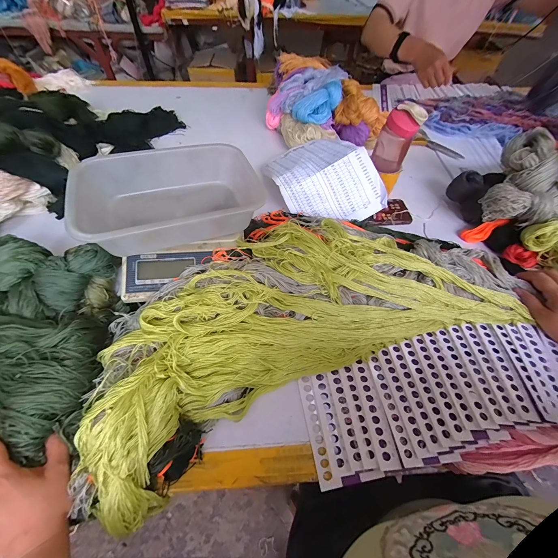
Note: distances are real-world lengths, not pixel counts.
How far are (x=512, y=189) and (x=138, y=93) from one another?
3.861 feet

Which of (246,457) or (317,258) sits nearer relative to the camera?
(246,457)

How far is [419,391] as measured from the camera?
1.201ft

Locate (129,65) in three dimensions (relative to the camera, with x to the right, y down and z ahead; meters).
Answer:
(-1.217, -1.738, 2.110)

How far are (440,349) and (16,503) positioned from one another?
54.9cm

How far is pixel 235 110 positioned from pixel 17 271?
2.573 ft

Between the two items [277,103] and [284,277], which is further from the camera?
[277,103]

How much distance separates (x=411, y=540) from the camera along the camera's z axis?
22.6 centimetres

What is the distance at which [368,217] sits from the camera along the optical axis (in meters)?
0.598

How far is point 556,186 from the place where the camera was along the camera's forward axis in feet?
1.668

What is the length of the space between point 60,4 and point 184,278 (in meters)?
2.435

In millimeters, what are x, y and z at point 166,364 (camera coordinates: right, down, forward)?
(-153, 116, 354)

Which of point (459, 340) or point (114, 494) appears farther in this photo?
point (459, 340)

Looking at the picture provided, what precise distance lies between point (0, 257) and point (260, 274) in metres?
0.391

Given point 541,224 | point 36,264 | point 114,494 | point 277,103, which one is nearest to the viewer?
point 114,494

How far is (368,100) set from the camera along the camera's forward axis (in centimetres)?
77.0

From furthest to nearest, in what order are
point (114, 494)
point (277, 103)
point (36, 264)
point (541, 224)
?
point (277, 103) > point (541, 224) > point (36, 264) > point (114, 494)

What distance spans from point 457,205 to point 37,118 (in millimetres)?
995

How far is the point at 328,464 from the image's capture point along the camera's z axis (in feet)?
1.114

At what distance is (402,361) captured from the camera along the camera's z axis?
394 millimetres

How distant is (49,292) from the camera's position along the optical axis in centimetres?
38.5

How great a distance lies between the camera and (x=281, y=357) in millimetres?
387

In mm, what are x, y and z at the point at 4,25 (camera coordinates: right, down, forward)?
(-1740, -1603, 1645)
